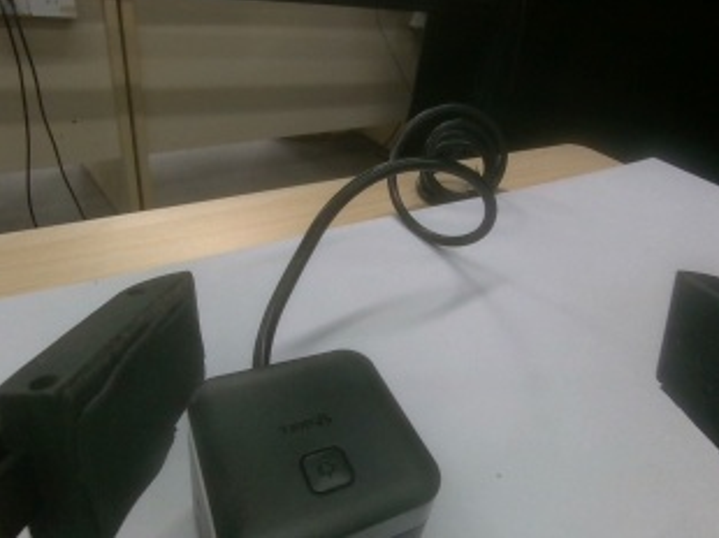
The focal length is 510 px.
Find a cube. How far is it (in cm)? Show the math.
Pixel: (311, 444)
Edge pixels: (191, 439), (420, 439)
Size in the image = 420 - 191 = 229 px
Physical size ≈ 6.4 cm
Distance = focal length · physical size / size in the image = 510 · 6.4 / 229 = 14.3 cm
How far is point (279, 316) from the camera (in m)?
0.22
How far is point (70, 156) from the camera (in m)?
1.23
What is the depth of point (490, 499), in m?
0.20
